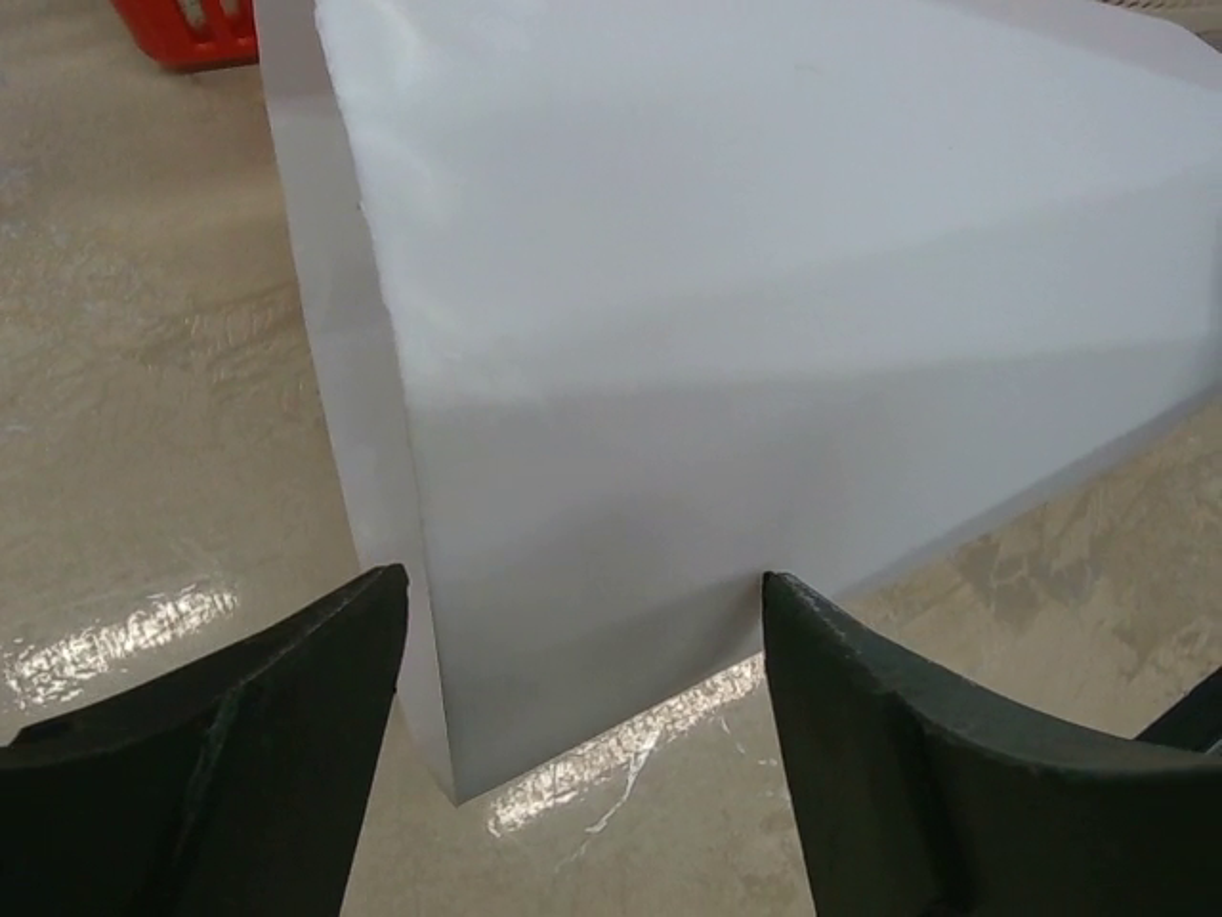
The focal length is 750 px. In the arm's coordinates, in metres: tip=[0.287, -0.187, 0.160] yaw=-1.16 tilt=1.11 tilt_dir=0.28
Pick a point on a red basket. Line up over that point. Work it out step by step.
Red basket: at (180, 33)
Where the gripper would land: (582, 587)
Gap right in the picture ≈ -0.130 m
Gap up in the picture ≈ 0.206 m
Picture right, in the arm's axes = (cos(yaw), sin(yaw)) = (cos(-1.16), sin(-1.16)) = (0.399, -0.917)
Picture up, in the arm's axes = (-sin(yaw), cos(yaw)) = (0.917, 0.399)
Move = gap right × picture right + gap up × picture up = -0.130 × (0.399, -0.917) + 0.206 × (0.917, 0.399) = (0.137, 0.201) m
Target = tip + move = (0.287, -0.187) + (0.137, 0.201) = (0.424, 0.014) m
Length of the move = √(0.137² + 0.201²) = 0.243 m
Already lined up (within 0.02 m)? 0.243 ≥ 0.02, so no
